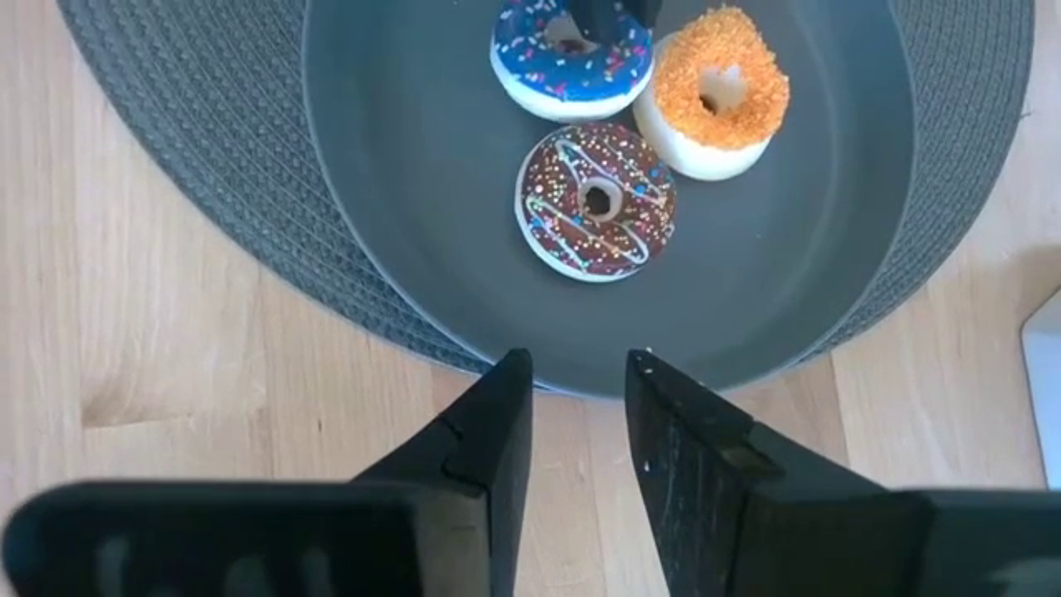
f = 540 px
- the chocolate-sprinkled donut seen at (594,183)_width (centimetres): 4.7
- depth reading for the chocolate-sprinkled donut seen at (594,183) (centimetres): 16.5
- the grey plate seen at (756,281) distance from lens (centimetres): 18.3
